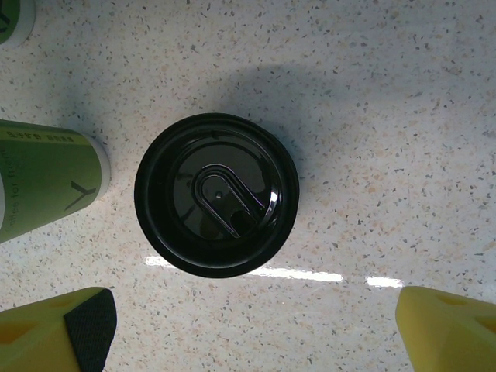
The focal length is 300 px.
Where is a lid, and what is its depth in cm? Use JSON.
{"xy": [218, 190], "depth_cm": 18.0}
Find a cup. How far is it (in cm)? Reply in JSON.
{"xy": [54, 168], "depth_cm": 19.5}
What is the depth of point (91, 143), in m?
0.232
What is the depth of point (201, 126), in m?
0.163
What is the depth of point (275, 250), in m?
0.163
